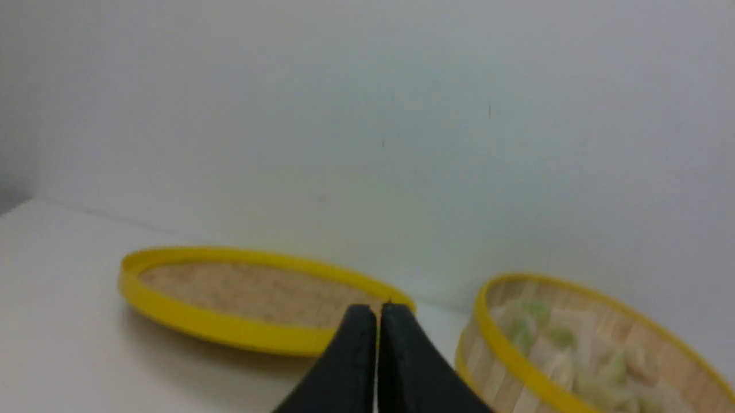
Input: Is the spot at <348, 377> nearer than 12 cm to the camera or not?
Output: Yes
